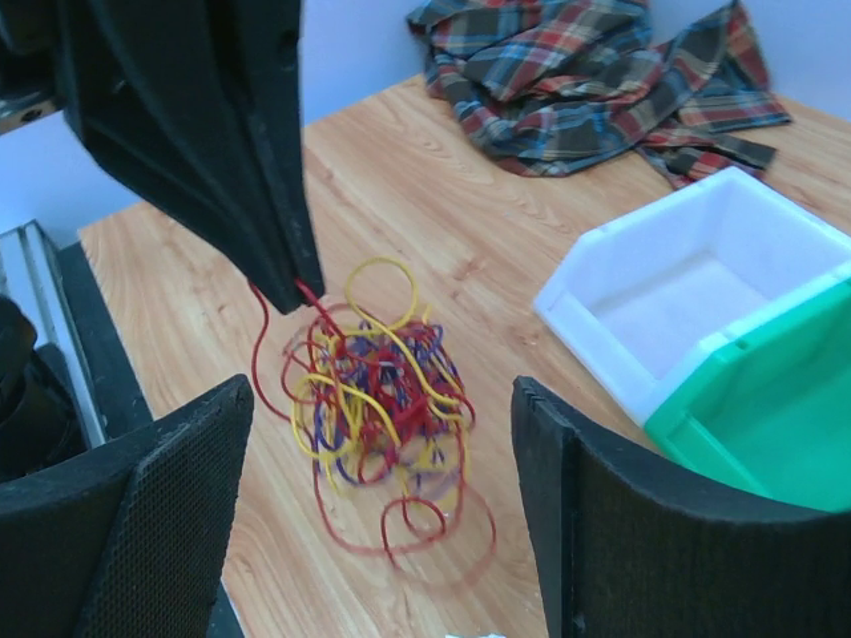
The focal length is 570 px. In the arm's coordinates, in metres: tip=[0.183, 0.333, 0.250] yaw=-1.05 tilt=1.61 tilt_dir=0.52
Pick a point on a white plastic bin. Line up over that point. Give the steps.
White plastic bin: at (682, 273)
Going straight down, the gripper lands at: (443, 630)
Error right in the image ~ 0.209 m
Error up in the image ~ 0.257 m
Image right, in the arm's axes = (cos(yaw), sin(yaw)) = (cos(-1.05), sin(-1.05)) = (0.498, -0.867)
Image up, in the arm's axes = (-sin(yaw), cos(yaw)) = (0.867, 0.498)
Move = error right * image right + error up * image up = 0.209 * (0.498, -0.867) + 0.257 * (0.867, 0.498) = (0.327, -0.053) m
Target = tip + move = (0.183, 0.333) + (0.327, -0.053) = (0.510, 0.280) m
Distance to move = sqrt(0.327**2 + (-0.053)**2) = 0.331 m
Lined up already (within 0.02 m)? 0.331 >= 0.02, so no
